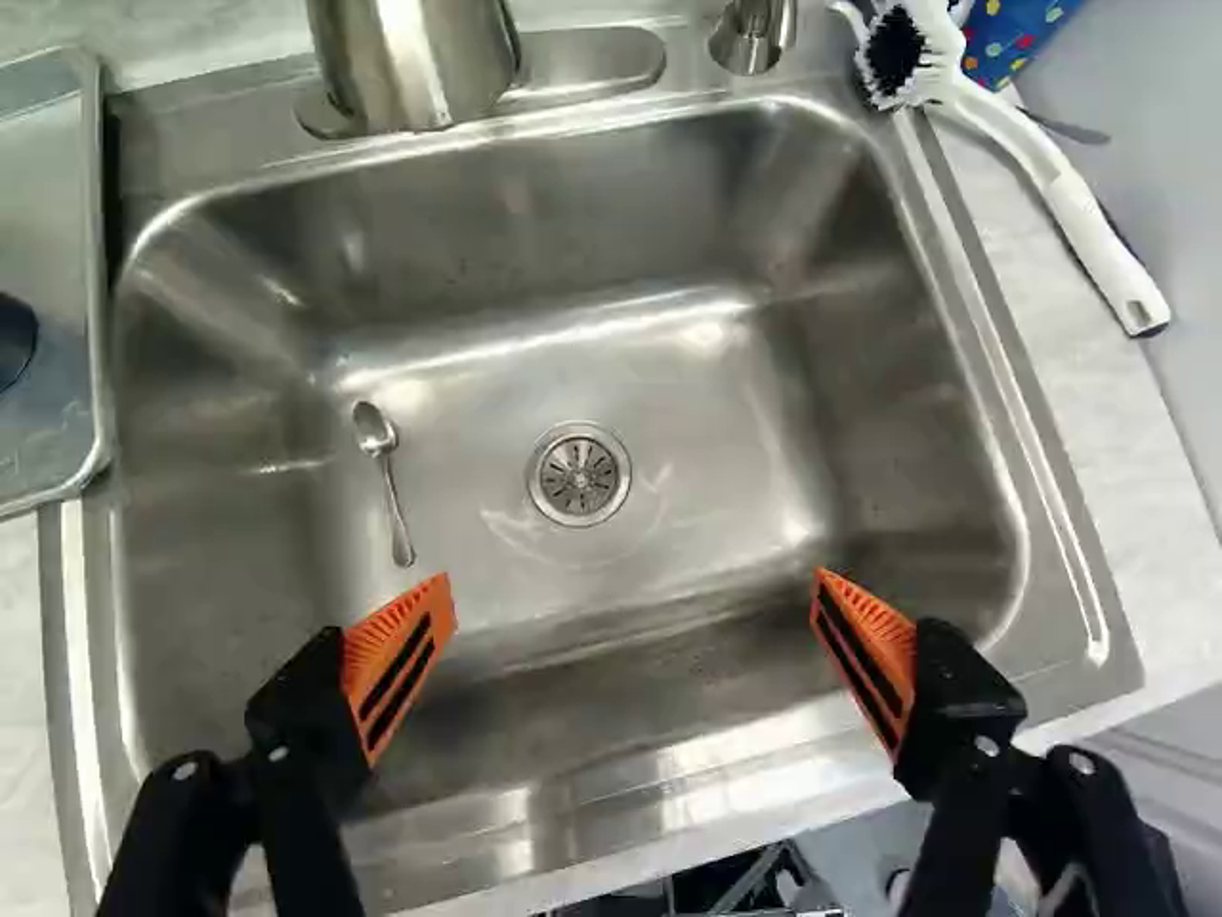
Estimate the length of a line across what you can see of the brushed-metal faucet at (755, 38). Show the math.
True size ≈ 6.1 cm
Opposite edges: (711, 38), (795, 38)
Size in the image = 795 - 711 = 84 px
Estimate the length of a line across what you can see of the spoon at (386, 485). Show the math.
True size ≈ 17.5 cm
Opposite edges: (371, 403), (401, 567)
Size in the image = √((401 - 371)² + (567 - 403)²) = 167 px
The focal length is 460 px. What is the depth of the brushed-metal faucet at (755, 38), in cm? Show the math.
Distance from the camera = focal length × true size / size in the image = 460 × 6.1 / 84 = 33.4 cm
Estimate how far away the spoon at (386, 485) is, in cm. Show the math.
Distance from the camera = focal length × true size / size in the image = 460 × 17.5 / 167 = 48.2 cm
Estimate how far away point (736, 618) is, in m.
0.445
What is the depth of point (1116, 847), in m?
0.081
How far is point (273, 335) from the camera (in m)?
0.393
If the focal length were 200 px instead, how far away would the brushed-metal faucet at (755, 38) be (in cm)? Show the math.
Distance from the camera = focal length × true size / size in the image = 200 × 6.1 / 84 = 14.5 cm
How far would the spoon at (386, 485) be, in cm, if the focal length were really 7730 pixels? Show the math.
Distance from the camera = focal length × true size / size in the image = 7730 × 17.5 / 167 = 810.0 cm
